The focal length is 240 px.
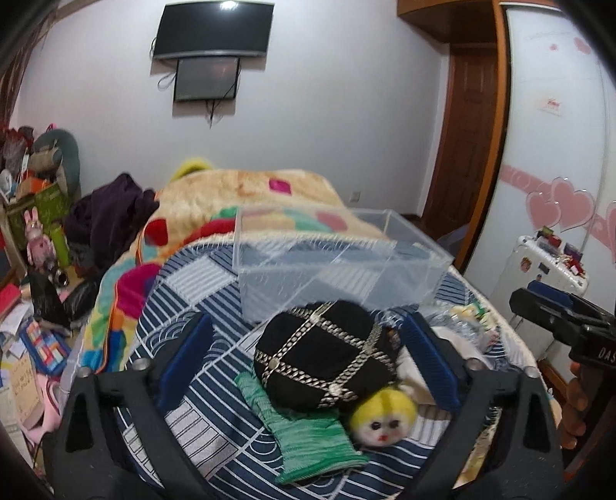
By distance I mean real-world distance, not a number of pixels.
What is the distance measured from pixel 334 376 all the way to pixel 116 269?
2.003 feet

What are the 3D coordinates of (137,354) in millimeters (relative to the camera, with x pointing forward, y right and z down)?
(167, -166, 102)

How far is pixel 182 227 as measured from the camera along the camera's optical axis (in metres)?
0.59

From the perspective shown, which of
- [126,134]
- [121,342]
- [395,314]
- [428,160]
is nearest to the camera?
[395,314]

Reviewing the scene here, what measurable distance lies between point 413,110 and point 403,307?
209.8 cm

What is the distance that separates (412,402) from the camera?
132 mm

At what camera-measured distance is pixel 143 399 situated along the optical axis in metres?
0.04

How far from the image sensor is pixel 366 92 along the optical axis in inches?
58.89

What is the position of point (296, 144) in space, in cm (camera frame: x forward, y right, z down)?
(154.5, -8.6, -72.9)

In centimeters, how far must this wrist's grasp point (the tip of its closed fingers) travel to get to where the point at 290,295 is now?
9.5

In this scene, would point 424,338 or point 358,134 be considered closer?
point 424,338

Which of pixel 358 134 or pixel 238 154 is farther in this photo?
pixel 358 134

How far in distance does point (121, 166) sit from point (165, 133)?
1.232ft

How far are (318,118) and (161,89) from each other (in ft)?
3.59

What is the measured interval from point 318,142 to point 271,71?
2.067ft

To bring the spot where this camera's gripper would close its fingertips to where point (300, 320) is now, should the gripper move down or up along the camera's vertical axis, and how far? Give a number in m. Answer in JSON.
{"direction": "down", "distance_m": 0.020}

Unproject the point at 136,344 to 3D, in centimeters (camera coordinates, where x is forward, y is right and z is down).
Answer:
(17.9, -17.5, 9.6)

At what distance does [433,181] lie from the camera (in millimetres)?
2038

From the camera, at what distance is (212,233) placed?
481 millimetres

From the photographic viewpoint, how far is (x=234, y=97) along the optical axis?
117.0 centimetres

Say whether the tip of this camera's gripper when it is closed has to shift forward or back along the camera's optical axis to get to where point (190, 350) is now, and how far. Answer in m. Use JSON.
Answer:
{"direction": "back", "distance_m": 0.053}

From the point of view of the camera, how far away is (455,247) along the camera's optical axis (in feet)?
5.09

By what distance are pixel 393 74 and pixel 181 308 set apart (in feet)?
6.94

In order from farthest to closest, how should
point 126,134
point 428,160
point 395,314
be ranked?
1. point 428,160
2. point 126,134
3. point 395,314

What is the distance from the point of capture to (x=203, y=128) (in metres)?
1.25

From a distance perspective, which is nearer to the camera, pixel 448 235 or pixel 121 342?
pixel 121 342

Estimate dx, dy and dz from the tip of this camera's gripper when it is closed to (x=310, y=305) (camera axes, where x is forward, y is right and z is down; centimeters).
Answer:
(5.8, 0.1, 1.2)
